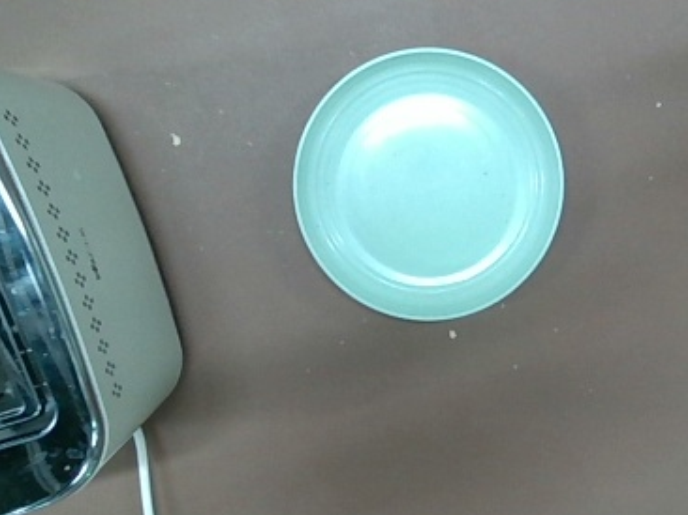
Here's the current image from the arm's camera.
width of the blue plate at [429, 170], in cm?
19.8 cm.

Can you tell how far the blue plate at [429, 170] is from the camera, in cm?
54.7 cm.

